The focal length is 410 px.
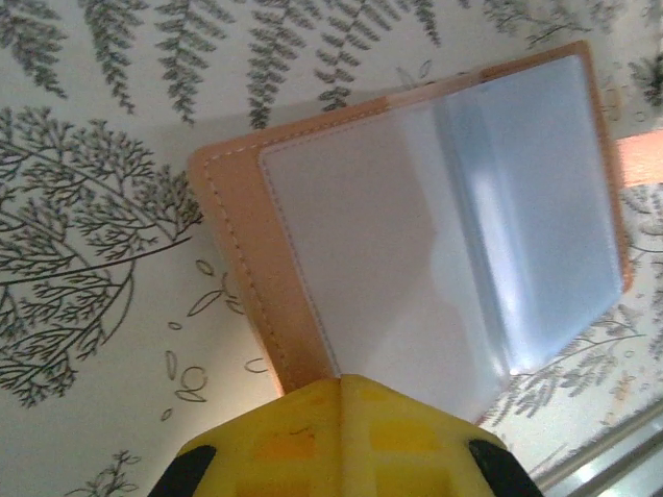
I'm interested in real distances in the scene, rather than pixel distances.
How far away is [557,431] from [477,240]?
0.10 m

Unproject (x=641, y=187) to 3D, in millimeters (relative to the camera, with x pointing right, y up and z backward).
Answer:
(141, 28, -182)

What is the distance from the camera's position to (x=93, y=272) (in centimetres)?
8.7

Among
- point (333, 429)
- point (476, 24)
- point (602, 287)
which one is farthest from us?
point (602, 287)

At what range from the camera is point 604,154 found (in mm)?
158

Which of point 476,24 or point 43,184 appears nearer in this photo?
point 43,184

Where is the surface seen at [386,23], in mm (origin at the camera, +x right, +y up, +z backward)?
(16, 66, -118)

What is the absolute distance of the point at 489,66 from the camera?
0.14 metres

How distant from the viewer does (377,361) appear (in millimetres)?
113

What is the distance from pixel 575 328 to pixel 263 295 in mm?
120

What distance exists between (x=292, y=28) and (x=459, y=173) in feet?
0.21

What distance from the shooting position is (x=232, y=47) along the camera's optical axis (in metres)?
0.10

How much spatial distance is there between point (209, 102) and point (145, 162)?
0.02 metres

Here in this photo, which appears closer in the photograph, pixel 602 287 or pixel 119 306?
pixel 119 306

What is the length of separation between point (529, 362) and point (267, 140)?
0.12 m

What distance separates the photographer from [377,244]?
0.11 metres

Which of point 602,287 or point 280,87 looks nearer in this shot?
point 280,87

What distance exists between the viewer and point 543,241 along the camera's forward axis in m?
0.14

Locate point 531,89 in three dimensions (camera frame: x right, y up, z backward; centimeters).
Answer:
(6.7, 5.4, -13.5)

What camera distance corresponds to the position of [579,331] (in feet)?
0.49

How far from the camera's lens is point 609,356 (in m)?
0.18

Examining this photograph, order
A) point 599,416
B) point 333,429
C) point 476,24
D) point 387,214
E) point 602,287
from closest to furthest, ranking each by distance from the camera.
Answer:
point 333,429 → point 387,214 → point 476,24 → point 602,287 → point 599,416
